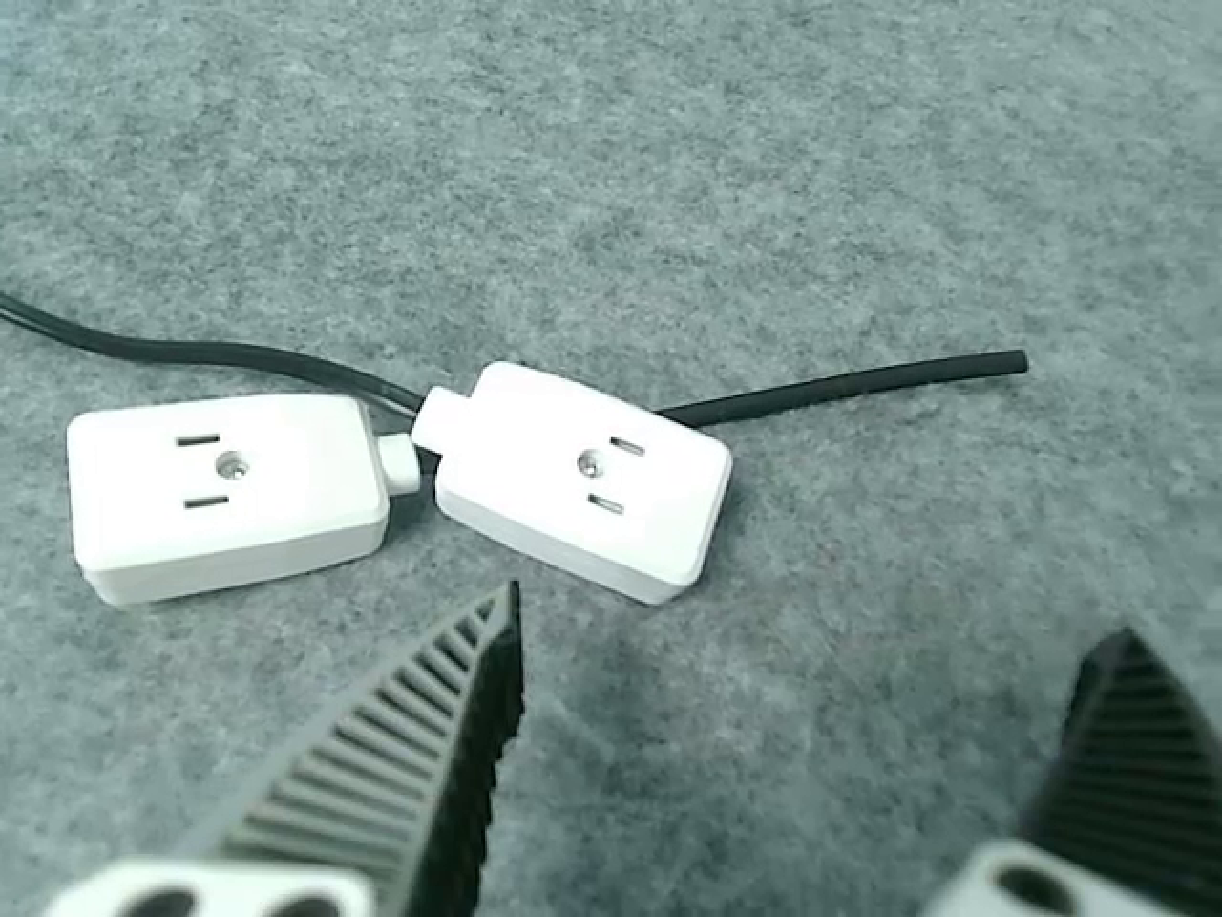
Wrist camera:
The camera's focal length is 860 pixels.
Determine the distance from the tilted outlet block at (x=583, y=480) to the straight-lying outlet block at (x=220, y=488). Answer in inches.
Somewhere around 2.2in.
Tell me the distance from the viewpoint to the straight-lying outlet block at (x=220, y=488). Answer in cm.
Estimated at 13.1cm.
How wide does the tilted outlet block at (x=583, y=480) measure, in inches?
It's about 1.2in across.
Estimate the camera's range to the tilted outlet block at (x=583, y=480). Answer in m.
Roughly 0.139m from the viewpoint.
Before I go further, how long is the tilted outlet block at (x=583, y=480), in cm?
5.2cm.
